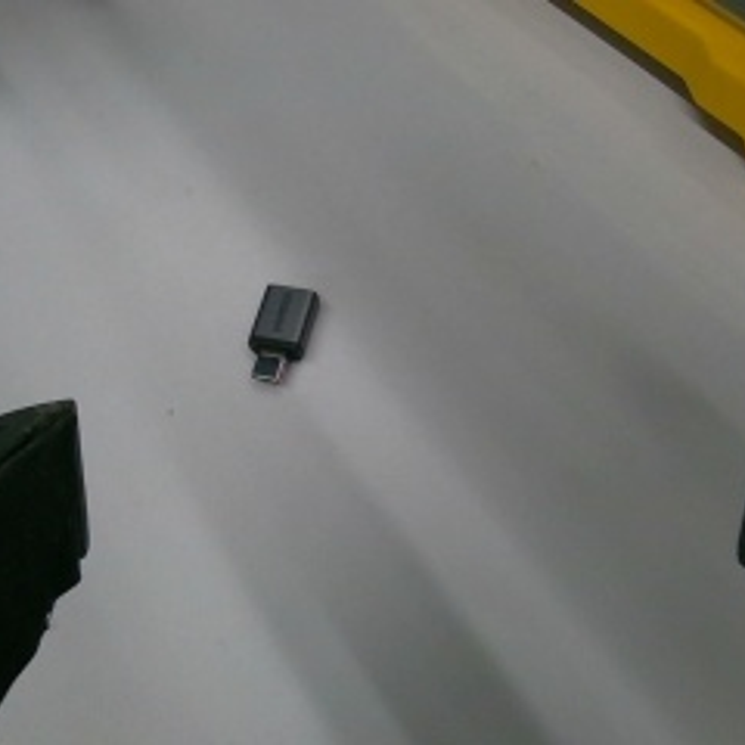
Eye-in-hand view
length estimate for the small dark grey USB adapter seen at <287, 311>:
1 inch
